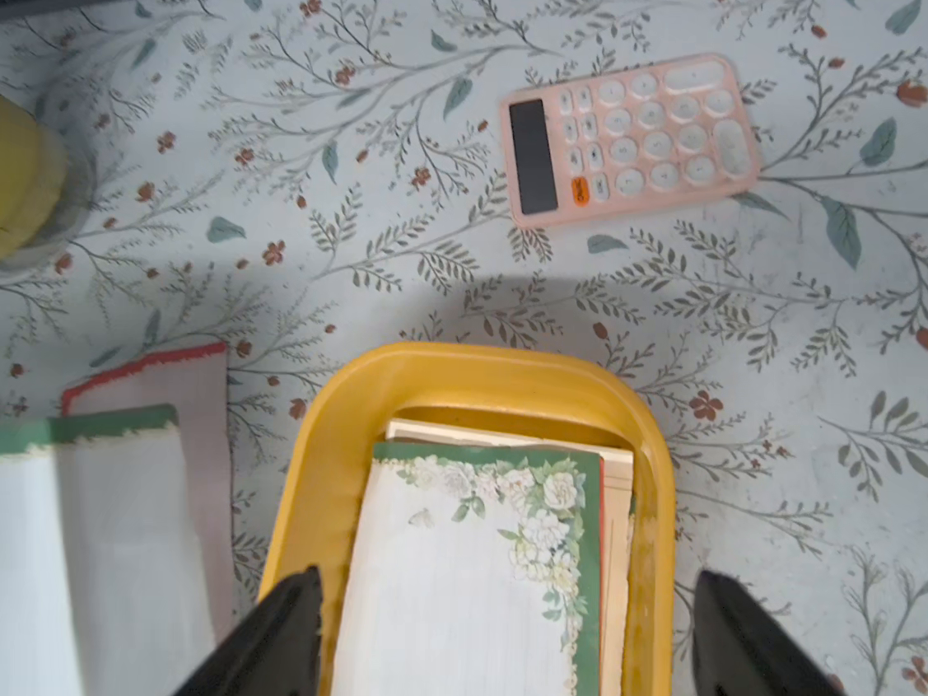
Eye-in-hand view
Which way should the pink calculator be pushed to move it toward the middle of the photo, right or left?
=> Left
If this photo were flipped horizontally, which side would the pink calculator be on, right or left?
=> Left
